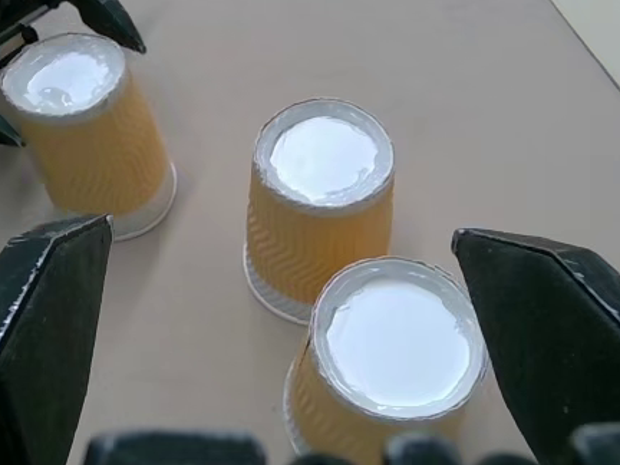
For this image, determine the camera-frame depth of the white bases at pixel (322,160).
It's roughly 22.4 centimeters from the lens.
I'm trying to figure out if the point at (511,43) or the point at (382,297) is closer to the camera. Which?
The closer one is the point at (382,297).
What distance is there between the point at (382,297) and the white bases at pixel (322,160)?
Somewhere around 6.2 centimeters.
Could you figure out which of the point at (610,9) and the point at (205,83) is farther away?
The more distant is the point at (610,9).
